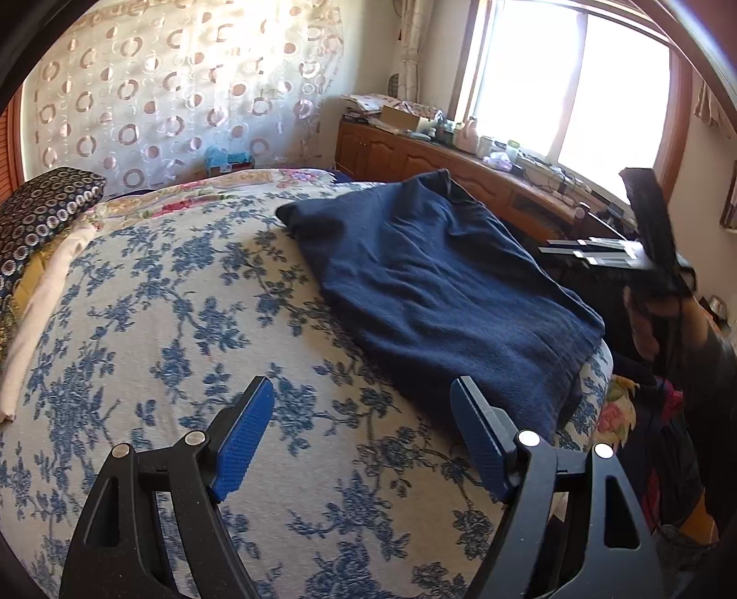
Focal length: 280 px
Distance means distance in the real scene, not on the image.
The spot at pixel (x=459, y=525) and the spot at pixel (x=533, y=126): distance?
188.0 centimeters

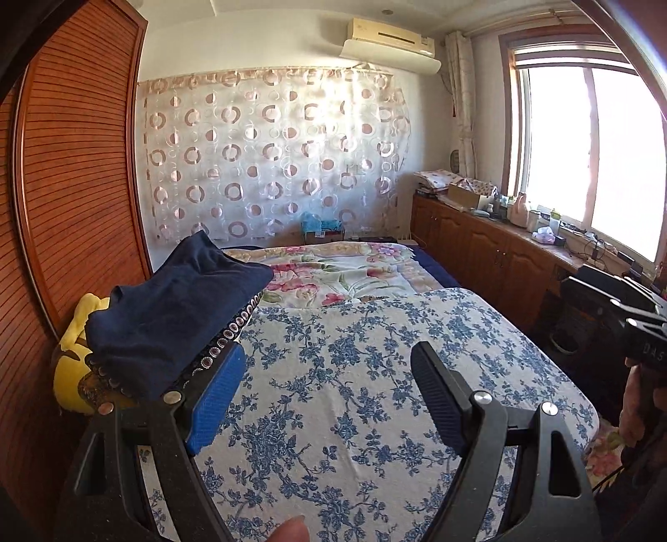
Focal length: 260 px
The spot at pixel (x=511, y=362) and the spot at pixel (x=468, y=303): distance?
18.4 centimeters

